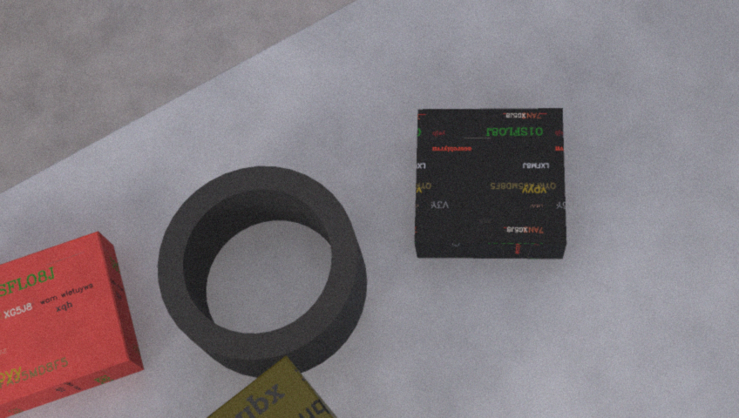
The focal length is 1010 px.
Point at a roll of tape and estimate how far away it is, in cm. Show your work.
Position in the image: (240, 212)
Endpoints: (190, 195), (341, 346)
Span in pixels = √((341 - 190)² + (346 - 195)²) = 214 px
Real span ≈ 11.0 cm
Depth = focal length × real span / span in pixels = 1010 × 11.0 / 214 = 51.9 cm
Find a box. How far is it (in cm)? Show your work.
Position in the image: (490, 184)
Endpoints: (490, 109), (490, 258)
Span in pixels = 258 - 109 = 149 px
Real span ≈ 8.1 cm
Depth = focal length × real span / span in pixels = 1010 × 8.1 / 149 = 54.9 cm
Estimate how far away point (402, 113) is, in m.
0.58
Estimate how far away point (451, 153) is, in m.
0.54
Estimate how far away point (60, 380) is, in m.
0.52
